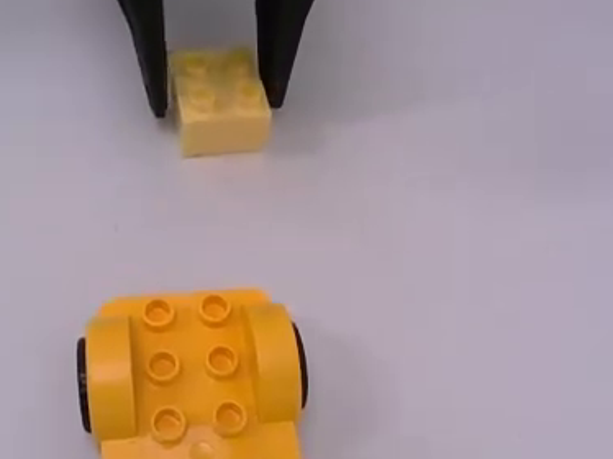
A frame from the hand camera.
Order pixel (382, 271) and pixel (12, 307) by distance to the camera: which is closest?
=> pixel (12, 307)
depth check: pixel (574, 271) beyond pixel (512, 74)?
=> no
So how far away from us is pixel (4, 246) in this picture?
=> 20.2 cm
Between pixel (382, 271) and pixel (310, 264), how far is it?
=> 2.5 cm
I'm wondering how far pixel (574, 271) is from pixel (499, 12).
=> 13.8 cm
